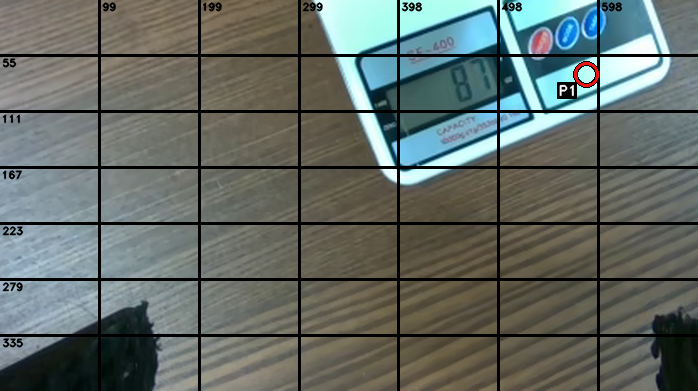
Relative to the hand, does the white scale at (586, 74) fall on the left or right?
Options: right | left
right
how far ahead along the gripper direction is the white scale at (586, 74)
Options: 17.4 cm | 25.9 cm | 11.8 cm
17.4 cm
